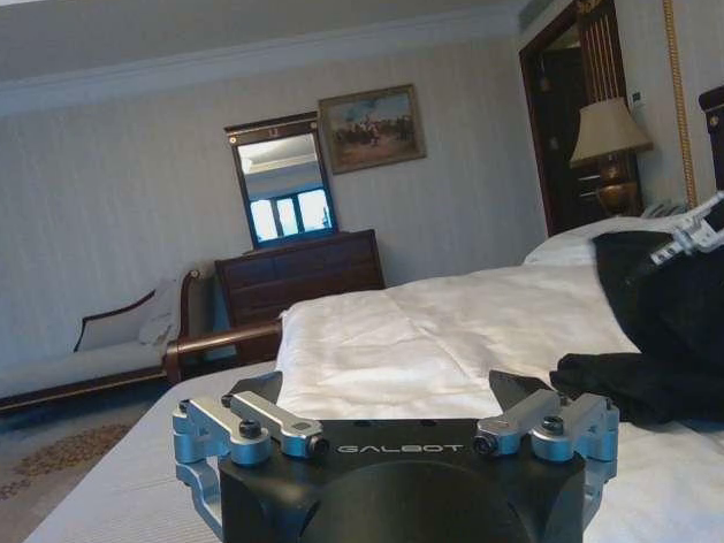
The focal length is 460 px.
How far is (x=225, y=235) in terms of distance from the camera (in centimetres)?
364.6

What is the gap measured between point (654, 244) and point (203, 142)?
3642 millimetres

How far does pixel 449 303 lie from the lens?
1202mm

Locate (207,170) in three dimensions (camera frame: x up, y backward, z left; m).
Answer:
(0.799, -3.605, 1.220)

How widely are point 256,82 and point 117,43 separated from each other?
0.973 m

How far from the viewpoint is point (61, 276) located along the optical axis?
353.3 cm

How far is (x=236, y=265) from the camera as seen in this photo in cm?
319.1

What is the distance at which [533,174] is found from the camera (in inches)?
153.59

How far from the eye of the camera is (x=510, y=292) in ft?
3.901

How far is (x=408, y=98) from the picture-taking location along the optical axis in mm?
3744

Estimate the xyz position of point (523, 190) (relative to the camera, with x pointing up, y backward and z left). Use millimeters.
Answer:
(696, -3897, -1383)

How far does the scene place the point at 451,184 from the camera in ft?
12.558

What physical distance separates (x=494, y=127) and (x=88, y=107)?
3.246 metres

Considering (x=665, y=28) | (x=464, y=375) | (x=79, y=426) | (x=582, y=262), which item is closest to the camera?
(x=464, y=375)

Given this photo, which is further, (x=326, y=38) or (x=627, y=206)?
(x=326, y=38)

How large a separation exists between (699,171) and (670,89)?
1.552 feet

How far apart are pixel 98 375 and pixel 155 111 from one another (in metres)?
2.027

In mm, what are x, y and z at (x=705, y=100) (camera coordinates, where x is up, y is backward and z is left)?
(804, -2129, -1613)

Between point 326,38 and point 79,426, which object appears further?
point 326,38

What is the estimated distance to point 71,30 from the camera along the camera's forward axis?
2.870 metres

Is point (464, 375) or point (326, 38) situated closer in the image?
point (464, 375)

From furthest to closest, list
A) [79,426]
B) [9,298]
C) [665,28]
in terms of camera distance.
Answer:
1. [9,298]
2. [79,426]
3. [665,28]

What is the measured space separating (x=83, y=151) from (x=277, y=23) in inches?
70.25
